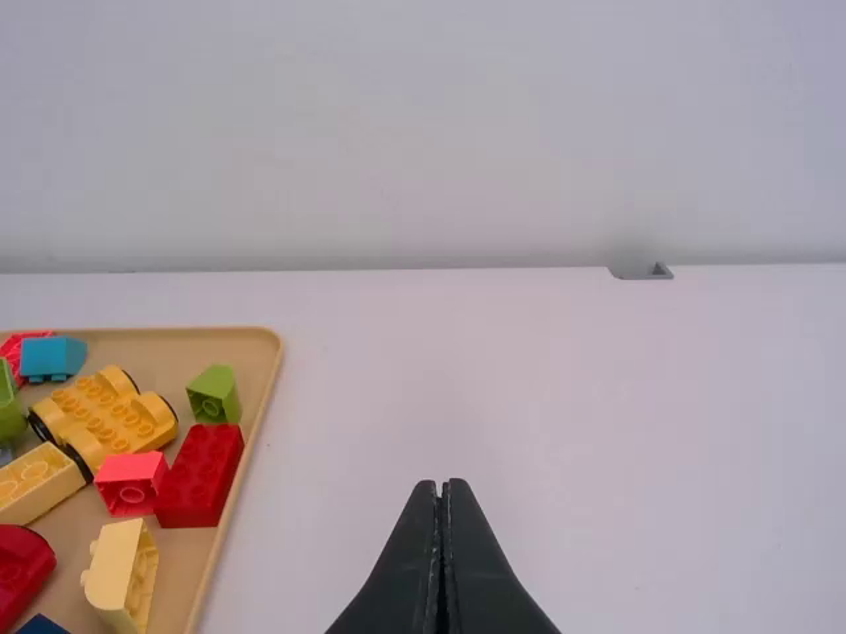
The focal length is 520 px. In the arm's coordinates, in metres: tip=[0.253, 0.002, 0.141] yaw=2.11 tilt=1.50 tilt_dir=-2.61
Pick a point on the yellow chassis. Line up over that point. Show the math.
Yellow chassis: at (120, 420)
Going straight down, the gripper lands: below the image
Offset right in the image ≈ -0.208 m
Offset up in the image ≈ 0.197 m
Image right, in the arm's axes = (cos(yaw), sin(yaw)) = (cos(2.11), sin(2.11)) = (-0.513, 0.858)
Image up, in the arm's axes = (-sin(yaw), cos(yaw)) = (-0.858, -0.513)
Move = offset right × image right + offset up × image up = -0.208 × (-0.513, 0.858) + 0.197 × (-0.858, -0.513) = (-0.062, -0.280) m
New position = tip + move = (0.253, 0.002) + (-0.062, -0.280) = (0.191, -0.278) m
Distance to move = √((-0.062)² + (-0.280)²) = 0.287 m
Already lined up (within 0.02 m)? 0.287 ≥ 0.02, so no
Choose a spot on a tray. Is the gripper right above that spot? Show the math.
Tray: at (187, 562)
Going straight down, the gripper lands: below the image
Offset right in the image ≈ -0.134 m
Offset up in the image ≈ 0.109 m
Image right, in the arm's axes = (cos(yaw), sin(yaw)) = (cos(2.11), sin(2.11)) = (-0.513, 0.858)
Image up, in the arm's axes = (-sin(yaw), cos(yaw)) = (-0.858, -0.513)
Move = offset right × image right + offset up × image up = -0.134 × (-0.513, 0.858) + 0.109 × (-0.858, -0.513) = (-0.025, -0.171) m
New position = tip + move = (0.253, 0.002) + (-0.025, -0.171) = (0.228, -0.169) m
Distance to move = √((-0.025)² + (-0.171)²) = 0.173 m
Lined up (within 0.02 m)? 0.173 ≥ 0.02, so no
